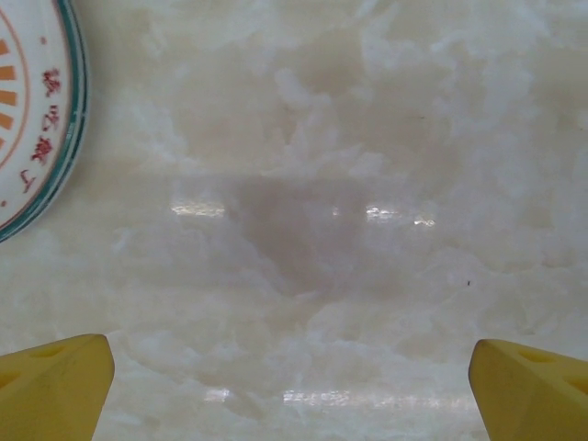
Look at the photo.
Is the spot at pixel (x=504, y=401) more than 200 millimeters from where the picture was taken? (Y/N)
N

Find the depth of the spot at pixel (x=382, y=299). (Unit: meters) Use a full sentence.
The estimated depth of the spot at pixel (x=382, y=299) from the camera is 0.221 meters.

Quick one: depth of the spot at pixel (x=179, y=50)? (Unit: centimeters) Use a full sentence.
Looking through the camera, the spot at pixel (x=179, y=50) is about 20.0 centimeters away.

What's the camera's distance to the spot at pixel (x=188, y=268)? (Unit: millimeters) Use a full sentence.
The spot at pixel (x=188, y=268) sits 221 millimeters from the camera.

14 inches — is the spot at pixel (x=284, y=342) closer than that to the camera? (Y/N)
Y

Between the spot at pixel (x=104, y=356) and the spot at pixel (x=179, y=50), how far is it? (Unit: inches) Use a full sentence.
Measured point to point, the spot at pixel (x=179, y=50) and the spot at pixel (x=104, y=356) are 6.7 inches apart.

